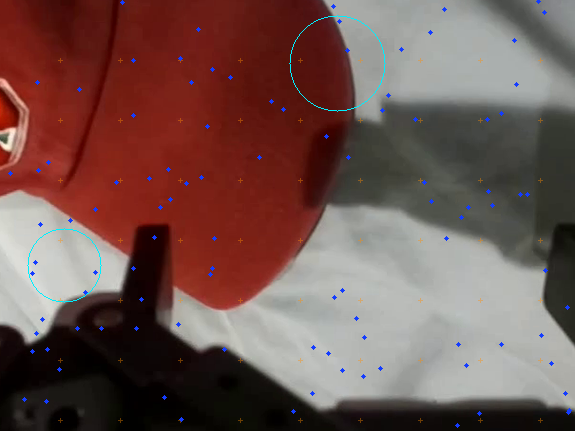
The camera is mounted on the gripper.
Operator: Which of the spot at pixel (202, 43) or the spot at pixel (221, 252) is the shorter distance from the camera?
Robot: the spot at pixel (202, 43)
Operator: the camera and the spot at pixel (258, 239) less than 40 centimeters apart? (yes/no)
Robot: yes
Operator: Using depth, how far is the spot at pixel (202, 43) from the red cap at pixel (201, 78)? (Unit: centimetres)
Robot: 1.0 centimeters
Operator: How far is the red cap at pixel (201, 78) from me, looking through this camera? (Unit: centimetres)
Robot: 19.7 centimeters
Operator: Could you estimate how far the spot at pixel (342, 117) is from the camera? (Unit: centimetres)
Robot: 20.0 centimeters
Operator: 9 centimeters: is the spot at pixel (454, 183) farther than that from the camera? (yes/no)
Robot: yes
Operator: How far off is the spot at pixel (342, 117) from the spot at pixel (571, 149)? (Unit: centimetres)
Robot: 6.0 centimeters
